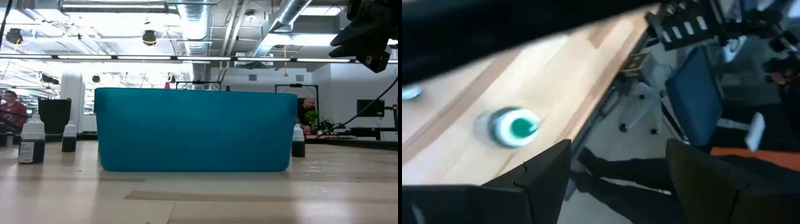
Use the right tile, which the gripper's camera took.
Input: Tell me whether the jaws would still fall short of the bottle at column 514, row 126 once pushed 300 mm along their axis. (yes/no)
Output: no
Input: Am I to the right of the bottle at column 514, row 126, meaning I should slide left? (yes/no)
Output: yes
